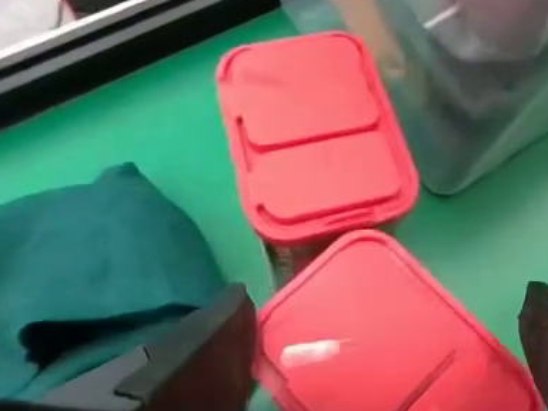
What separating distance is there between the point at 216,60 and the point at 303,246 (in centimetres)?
16.0

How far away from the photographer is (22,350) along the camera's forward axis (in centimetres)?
14.7

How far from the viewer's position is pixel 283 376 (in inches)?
4.17

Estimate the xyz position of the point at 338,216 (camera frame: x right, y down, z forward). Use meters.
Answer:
(0.018, 0.003, 0.123)

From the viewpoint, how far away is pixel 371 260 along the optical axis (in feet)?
0.38

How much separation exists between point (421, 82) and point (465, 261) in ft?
0.28

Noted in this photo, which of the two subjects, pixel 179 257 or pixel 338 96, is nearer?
pixel 338 96

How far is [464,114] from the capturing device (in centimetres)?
15.4

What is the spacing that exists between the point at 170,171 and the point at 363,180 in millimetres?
124

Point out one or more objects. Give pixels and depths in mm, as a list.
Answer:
- teal cloth (40, 276): 157 mm

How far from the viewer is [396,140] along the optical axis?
13.2 centimetres

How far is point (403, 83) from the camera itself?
0.17 metres

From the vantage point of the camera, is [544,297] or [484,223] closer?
[544,297]

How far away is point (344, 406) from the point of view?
101mm

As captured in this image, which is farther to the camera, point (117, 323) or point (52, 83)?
point (52, 83)

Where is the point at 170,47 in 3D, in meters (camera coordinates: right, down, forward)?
(-0.053, -0.082, 0.256)

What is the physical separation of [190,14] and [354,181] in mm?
169

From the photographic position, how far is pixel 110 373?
0.07 meters
